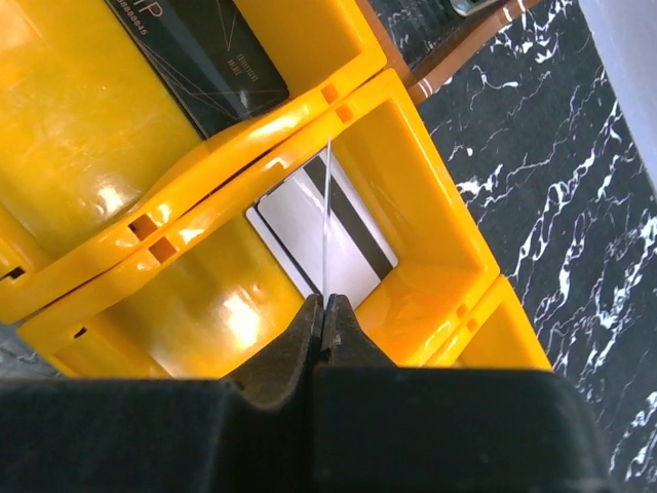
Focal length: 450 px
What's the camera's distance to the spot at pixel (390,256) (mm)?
281 mm
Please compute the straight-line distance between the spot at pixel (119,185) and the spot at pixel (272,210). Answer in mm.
74 mm
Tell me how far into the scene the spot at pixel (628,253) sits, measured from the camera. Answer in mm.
433 mm
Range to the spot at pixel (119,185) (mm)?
213 mm
